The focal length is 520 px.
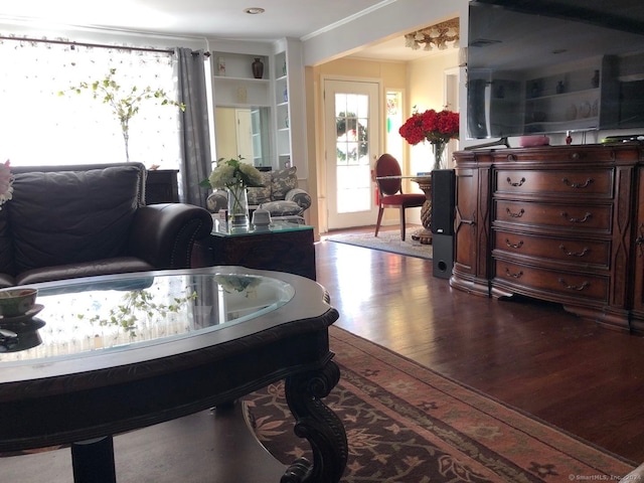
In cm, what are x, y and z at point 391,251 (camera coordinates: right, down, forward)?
(70, 10, 523)

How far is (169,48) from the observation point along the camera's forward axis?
215 inches

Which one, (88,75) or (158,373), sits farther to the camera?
(88,75)

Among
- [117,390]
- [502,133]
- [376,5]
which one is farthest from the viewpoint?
[376,5]

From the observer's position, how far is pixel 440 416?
1.77m

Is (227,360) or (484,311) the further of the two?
(484,311)

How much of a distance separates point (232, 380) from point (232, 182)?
7.36 feet

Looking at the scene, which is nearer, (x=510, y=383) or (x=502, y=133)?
(x=510, y=383)

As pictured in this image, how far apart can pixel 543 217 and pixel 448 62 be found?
443cm

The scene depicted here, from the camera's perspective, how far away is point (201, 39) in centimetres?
575

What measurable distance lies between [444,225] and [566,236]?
110 centimetres

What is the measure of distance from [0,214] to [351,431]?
2178 mm

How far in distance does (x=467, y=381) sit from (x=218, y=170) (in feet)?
6.27

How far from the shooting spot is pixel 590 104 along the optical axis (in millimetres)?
2879

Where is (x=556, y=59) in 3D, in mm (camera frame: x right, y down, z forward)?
(1379, -1066, 3043)

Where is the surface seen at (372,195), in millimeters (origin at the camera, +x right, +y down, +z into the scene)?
(735, -662, 7500)

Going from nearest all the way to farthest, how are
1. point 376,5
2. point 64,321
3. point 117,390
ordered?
1. point 117,390
2. point 64,321
3. point 376,5

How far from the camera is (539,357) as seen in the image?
90.7 inches

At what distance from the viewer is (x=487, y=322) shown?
284 cm

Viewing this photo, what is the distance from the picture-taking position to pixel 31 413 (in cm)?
87

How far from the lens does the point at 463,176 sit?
3.51m

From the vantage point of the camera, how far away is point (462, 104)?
12.7 feet

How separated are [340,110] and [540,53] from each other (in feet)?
13.5
